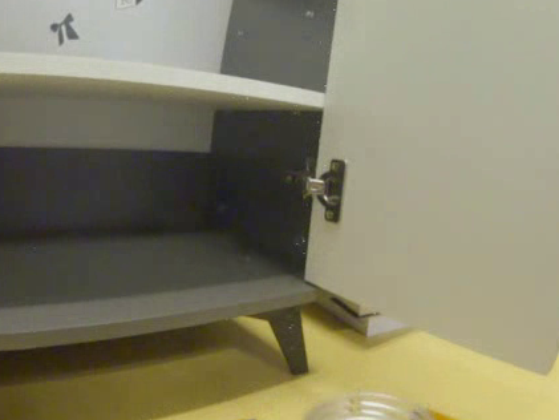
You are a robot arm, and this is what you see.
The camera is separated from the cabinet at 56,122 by 47 cm.
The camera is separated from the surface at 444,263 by 28 cm.
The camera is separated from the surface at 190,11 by 56 cm.
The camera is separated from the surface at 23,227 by 47 cm.
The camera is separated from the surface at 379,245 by 32 cm.
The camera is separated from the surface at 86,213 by 51 cm.
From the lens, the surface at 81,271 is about 38 cm away.
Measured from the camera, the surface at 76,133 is 48 cm away.
